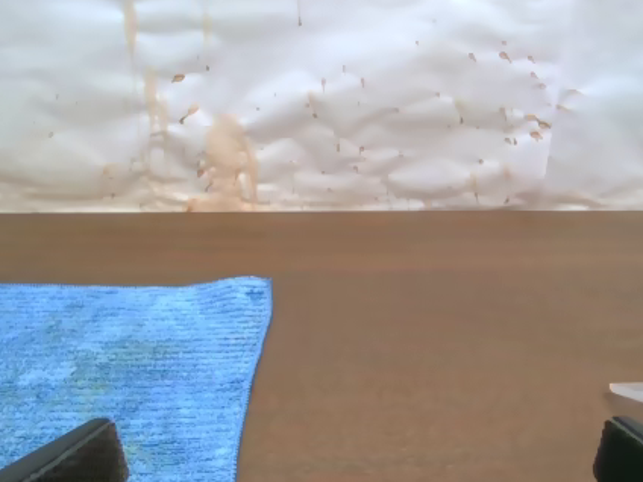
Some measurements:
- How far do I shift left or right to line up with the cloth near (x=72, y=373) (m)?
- It's 0.21 m to the left.
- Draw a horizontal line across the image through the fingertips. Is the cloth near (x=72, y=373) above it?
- Yes.
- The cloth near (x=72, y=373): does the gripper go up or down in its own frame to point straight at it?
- Shift down.
